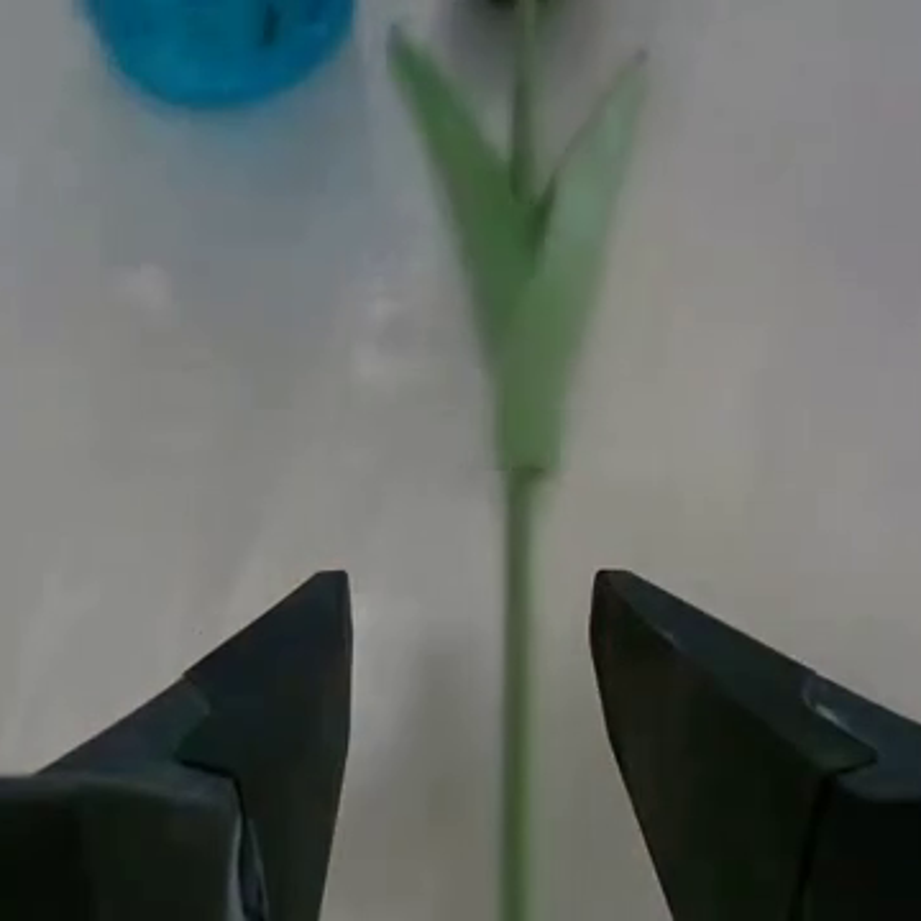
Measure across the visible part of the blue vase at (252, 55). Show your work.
Actual size ≈ 5.2 cm
Opposite edges: (111, 55), (333, 55)
Size in pixels = 333 - 111 = 222 px
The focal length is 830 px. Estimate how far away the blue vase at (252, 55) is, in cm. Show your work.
Depth = focal length * actual size / size in pixels = 830 * 5.2 / 222 = 19.4 cm
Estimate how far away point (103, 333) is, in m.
0.181
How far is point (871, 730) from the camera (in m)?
0.064
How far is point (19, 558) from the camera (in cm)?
16.9
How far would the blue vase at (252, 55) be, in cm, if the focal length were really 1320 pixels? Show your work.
Depth = focal length * actual size / size in pixels = 1320 * 5.2 / 222 = 30.9 cm
